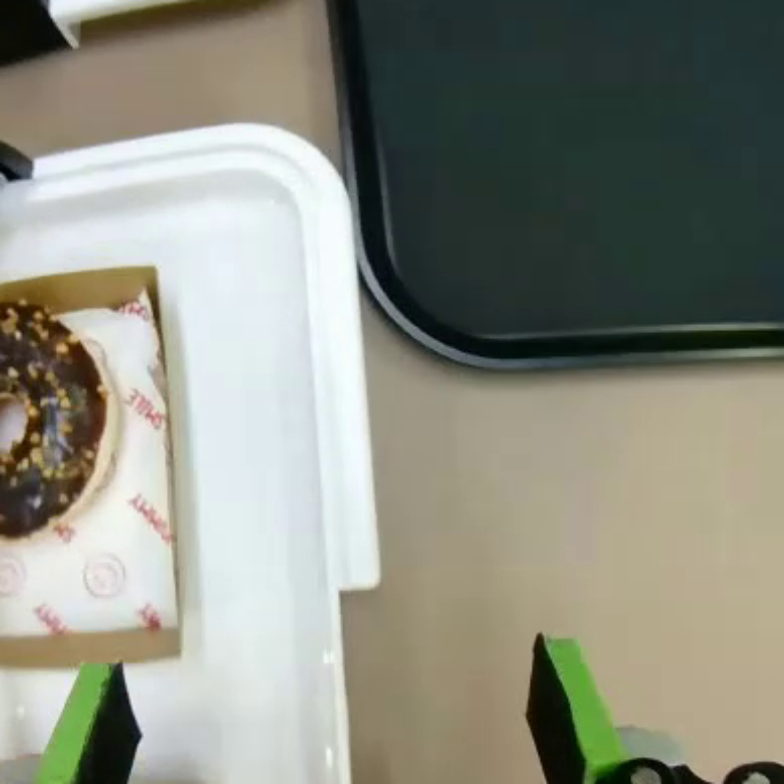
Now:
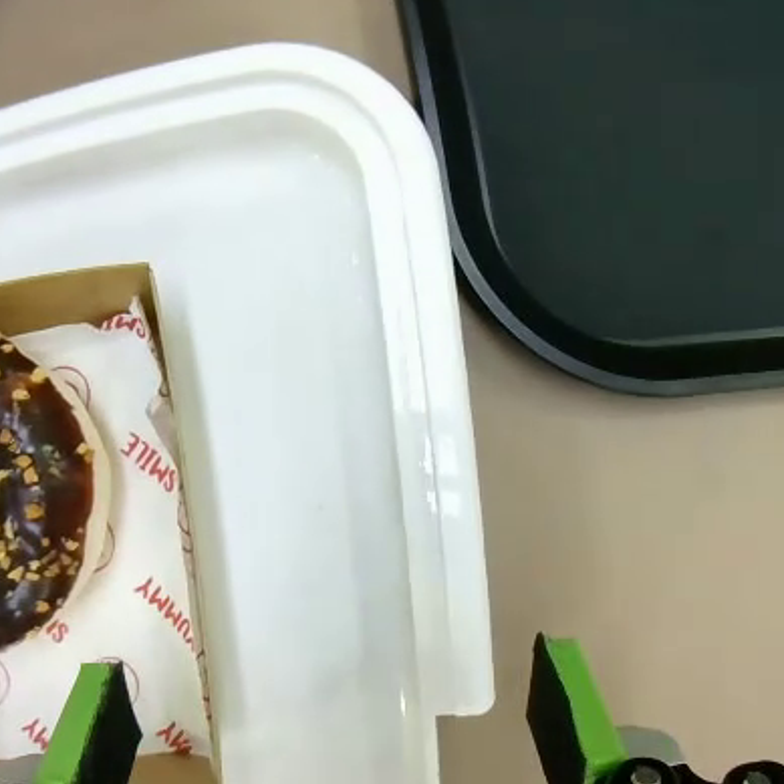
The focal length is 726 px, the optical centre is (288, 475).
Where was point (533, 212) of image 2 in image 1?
[422, 245]
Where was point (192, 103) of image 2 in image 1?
[191, 162]
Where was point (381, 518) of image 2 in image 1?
[305, 453]
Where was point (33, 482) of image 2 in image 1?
[66, 407]
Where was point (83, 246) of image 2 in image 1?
[107, 257]
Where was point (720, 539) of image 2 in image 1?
[561, 482]
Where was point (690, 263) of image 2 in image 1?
[538, 281]
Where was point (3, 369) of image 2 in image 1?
[50, 332]
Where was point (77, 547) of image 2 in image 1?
[92, 456]
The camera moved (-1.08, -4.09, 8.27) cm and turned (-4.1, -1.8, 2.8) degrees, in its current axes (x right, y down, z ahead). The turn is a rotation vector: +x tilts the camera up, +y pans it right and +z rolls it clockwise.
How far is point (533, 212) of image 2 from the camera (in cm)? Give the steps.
Match in image 1: (422, 245)
Lens distortion: too large to triangulate
Depth ≈ 18.7 cm
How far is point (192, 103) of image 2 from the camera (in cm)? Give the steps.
Match in image 1: (191, 162)
Lens distortion: too large to triangulate
Depth ≈ 18.0 cm
